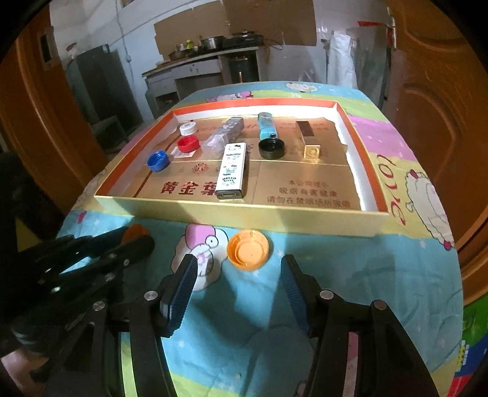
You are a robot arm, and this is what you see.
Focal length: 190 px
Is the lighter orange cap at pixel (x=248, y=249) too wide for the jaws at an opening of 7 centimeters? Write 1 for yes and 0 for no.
0
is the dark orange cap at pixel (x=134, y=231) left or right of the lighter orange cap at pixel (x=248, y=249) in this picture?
Left
